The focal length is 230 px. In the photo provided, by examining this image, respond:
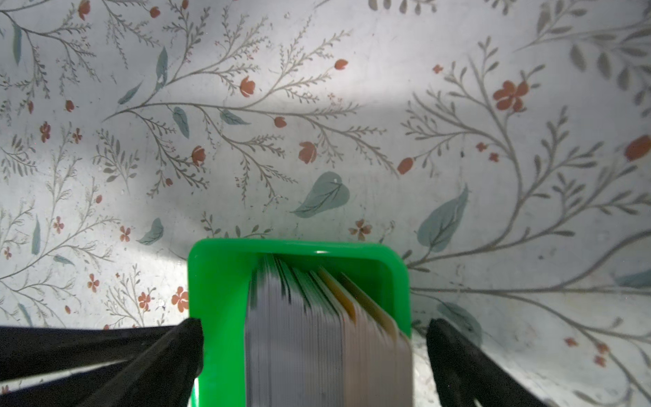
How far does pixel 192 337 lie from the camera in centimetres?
8.4

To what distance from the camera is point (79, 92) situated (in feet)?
0.597

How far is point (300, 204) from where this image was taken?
133 mm

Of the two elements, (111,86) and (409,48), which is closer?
(409,48)

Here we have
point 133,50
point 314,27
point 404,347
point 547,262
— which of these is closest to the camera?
point 404,347

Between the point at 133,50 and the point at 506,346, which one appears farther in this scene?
the point at 133,50

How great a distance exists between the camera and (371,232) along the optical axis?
0.123m

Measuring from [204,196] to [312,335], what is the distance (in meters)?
0.112

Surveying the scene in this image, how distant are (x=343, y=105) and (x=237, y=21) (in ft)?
0.287

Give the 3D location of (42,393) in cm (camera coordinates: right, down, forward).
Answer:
(-7.8, 4.9, 6.1)

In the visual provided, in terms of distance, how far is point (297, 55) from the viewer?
0.131 metres

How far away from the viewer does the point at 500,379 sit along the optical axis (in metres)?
0.066

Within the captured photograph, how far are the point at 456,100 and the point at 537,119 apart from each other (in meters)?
0.033

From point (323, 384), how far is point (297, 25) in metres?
0.163

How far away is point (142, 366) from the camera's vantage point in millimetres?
68

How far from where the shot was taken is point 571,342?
0.103 metres

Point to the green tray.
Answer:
(218, 283)

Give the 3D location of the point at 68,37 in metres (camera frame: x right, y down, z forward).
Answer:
(-0.219, -0.133, 0.185)
